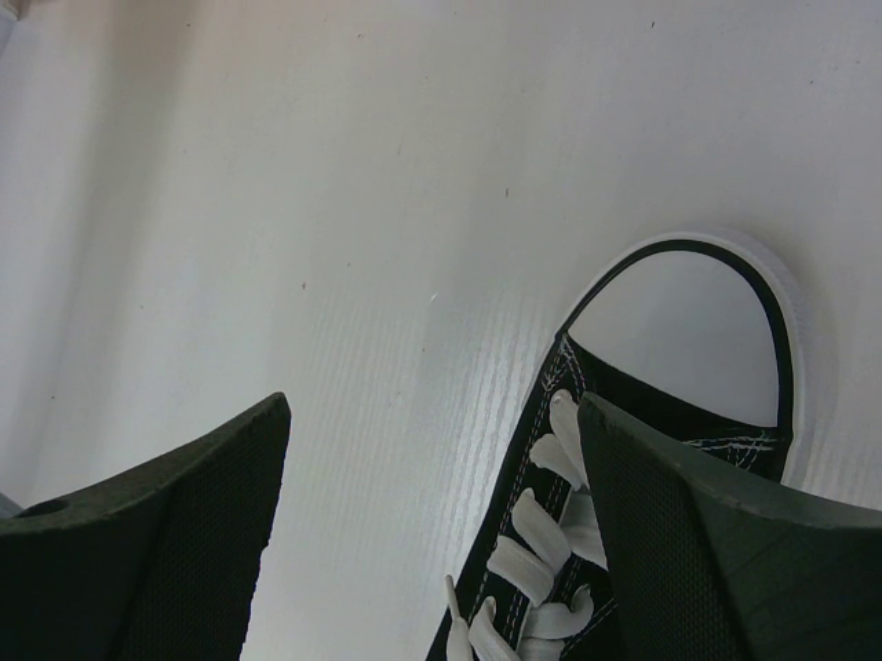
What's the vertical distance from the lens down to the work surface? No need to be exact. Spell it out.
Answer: twenty-two centimetres
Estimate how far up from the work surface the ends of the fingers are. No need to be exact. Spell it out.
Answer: nine centimetres
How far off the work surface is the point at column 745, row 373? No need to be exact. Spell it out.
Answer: four centimetres
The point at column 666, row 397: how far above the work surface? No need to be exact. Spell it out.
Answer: four centimetres
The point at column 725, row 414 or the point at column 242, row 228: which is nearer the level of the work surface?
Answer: the point at column 242, row 228
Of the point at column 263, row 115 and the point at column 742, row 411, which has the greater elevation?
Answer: the point at column 742, row 411
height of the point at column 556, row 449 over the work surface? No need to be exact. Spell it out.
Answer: six centimetres
